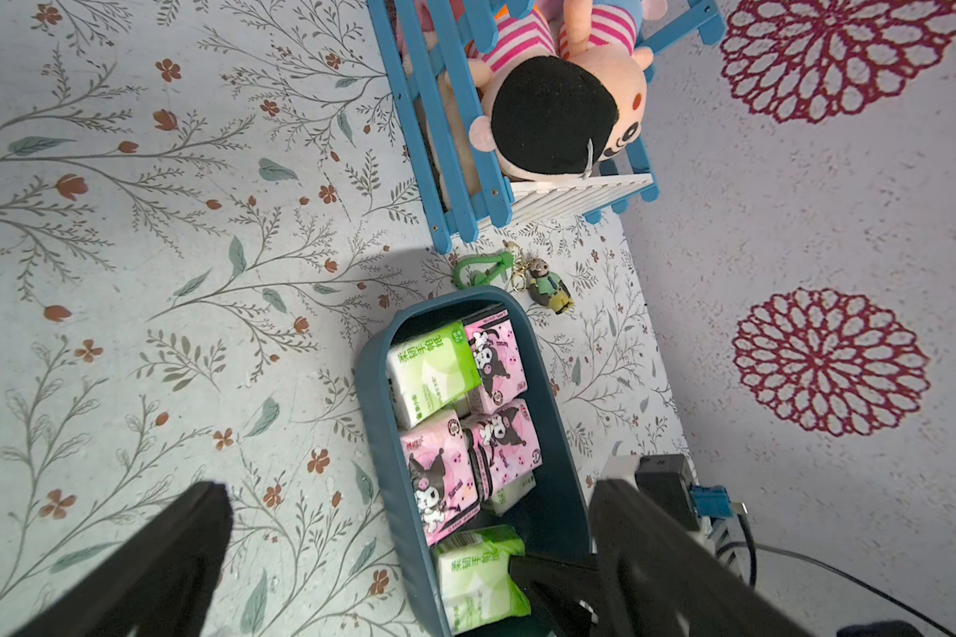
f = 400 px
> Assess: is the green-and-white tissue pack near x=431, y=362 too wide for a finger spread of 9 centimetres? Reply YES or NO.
NO
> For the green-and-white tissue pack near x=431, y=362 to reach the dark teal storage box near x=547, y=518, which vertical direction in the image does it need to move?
Down
